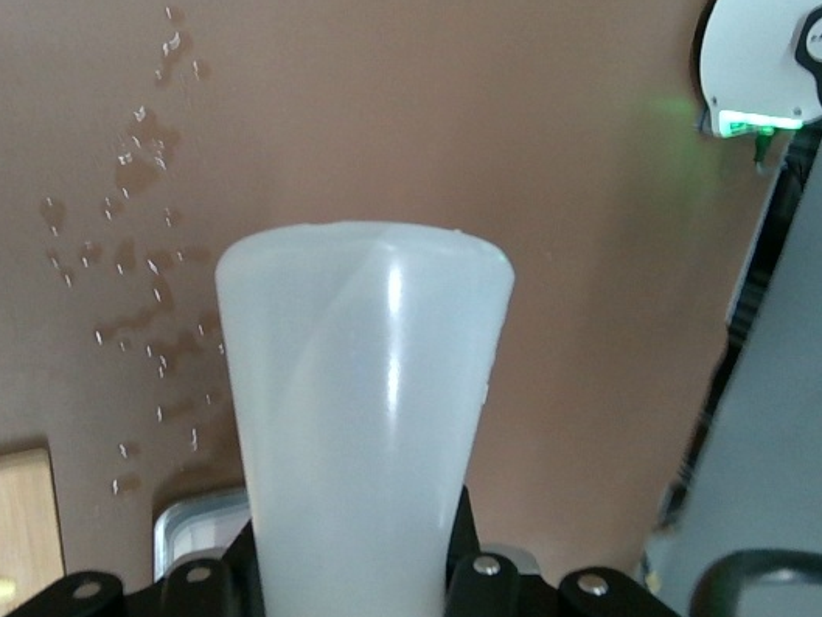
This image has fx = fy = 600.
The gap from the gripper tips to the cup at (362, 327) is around 0.071 m.
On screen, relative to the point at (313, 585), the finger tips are higher.
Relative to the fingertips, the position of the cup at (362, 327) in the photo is higher.
